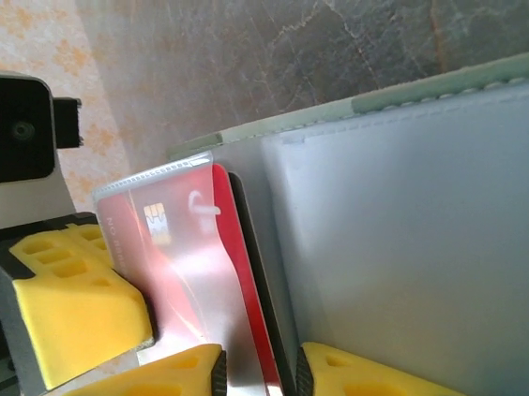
> I need to line up with the red credit card. How far sideways?
A. right 2.3 centimetres
B. left 2.3 centimetres
B.
> find the forward offset of the red credit card from the fingertips along the gripper's axis
1.3 centimetres
> Vertical offset of the red credit card w.r.t. gripper axis, gripper frame.
A. up 3.3 centimetres
B. down 3.3 centimetres
A.
